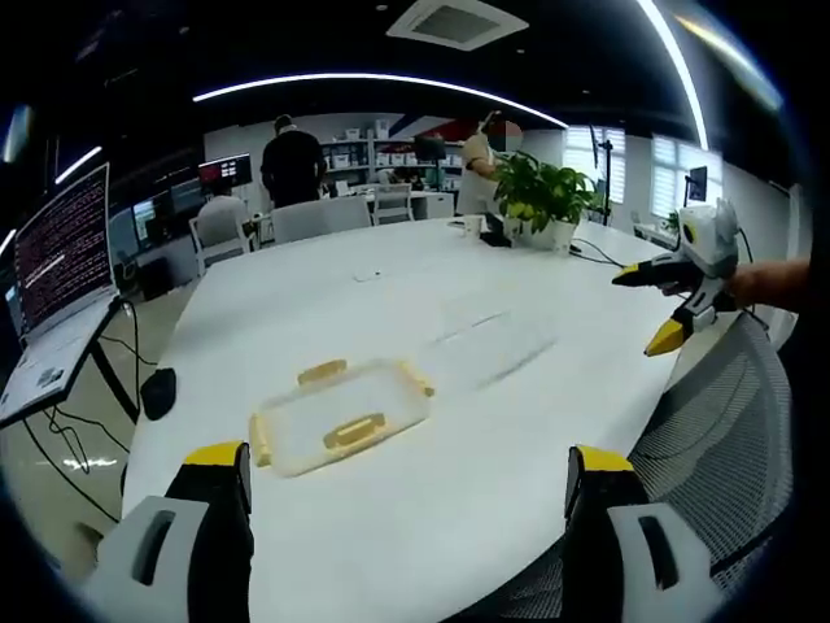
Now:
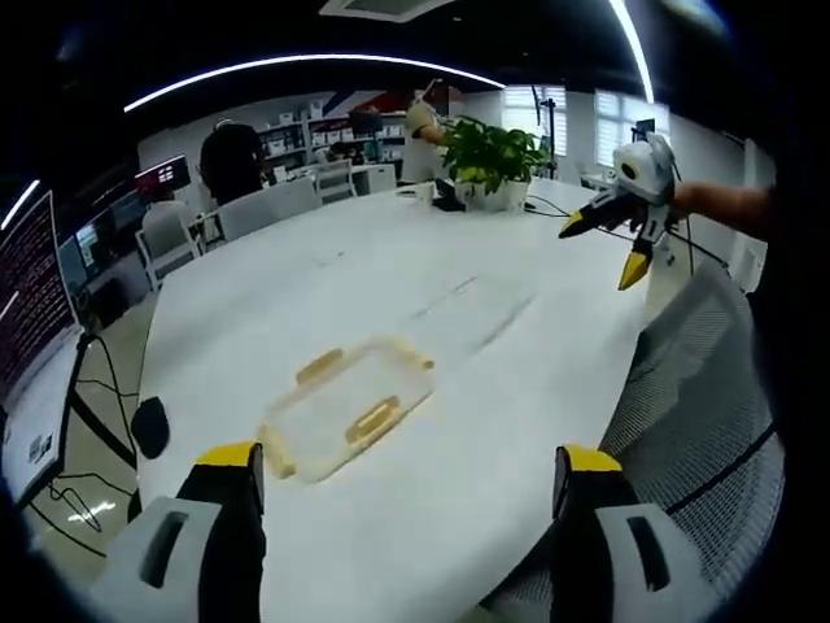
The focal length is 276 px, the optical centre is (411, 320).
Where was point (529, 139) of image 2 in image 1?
[580, 179]
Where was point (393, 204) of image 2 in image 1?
[441, 232]
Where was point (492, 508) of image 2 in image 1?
[447, 550]
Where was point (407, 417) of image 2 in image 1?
[396, 436]
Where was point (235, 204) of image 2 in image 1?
[288, 210]
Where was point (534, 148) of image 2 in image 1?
[585, 189]
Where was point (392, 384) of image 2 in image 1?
[386, 403]
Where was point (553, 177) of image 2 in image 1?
[606, 223]
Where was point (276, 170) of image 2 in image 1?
[338, 184]
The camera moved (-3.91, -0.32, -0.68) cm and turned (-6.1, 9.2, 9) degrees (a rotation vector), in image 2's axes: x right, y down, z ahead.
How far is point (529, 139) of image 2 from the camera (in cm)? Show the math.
In image 1: (580, 179)
Lens distortion: too large to triangulate
Depth by eye ~ 66.7 cm
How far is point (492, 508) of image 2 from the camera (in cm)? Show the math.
In image 1: (447, 550)
Lens distortion: too large to triangulate
Depth by eye ~ 17.7 cm
